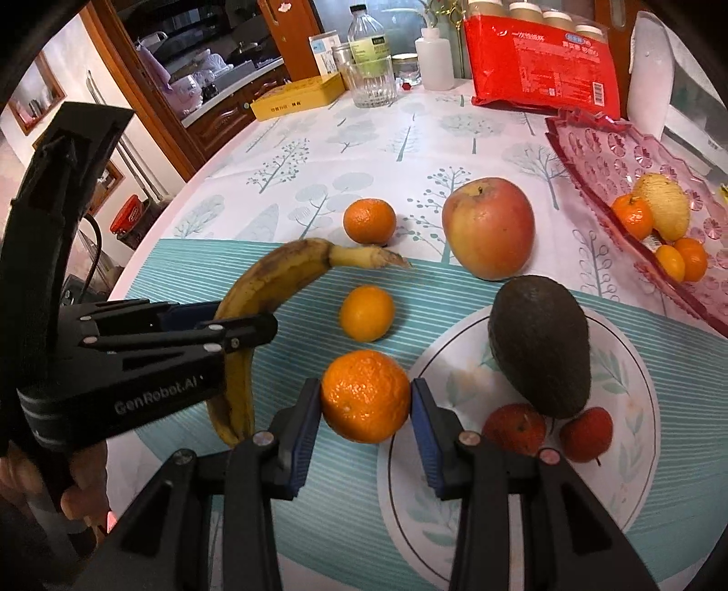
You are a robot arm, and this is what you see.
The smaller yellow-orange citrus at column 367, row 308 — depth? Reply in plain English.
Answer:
It's roughly 6.3 inches from the lens.
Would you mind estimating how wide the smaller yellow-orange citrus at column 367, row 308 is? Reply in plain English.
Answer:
About 1.2 inches.
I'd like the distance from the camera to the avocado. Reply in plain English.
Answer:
4.5 inches from the camera.
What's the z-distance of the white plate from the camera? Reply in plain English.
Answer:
About 6.3 inches.
